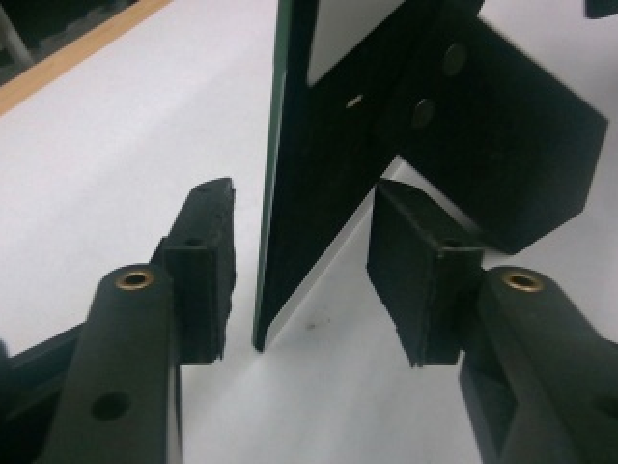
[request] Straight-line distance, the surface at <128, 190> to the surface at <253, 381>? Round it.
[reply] They're about 14 centimetres apart.
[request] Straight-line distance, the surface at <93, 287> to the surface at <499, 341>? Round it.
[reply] They're about 19 centimetres apart.
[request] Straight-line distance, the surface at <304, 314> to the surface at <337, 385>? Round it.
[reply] They're about 3 centimetres apart.
